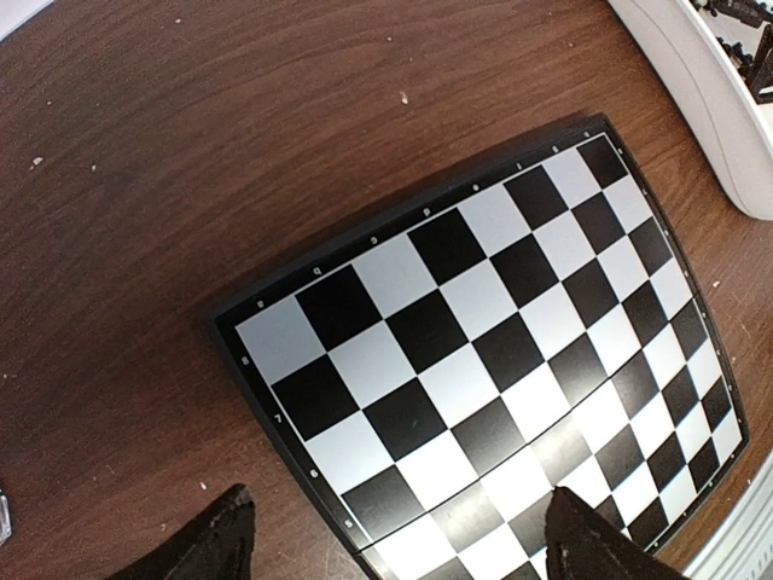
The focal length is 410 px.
- the chessboard at (505,341) lateral side: Right.
- fingertips to the chessboard at (505,341) along approach axis: 11 centimetres.
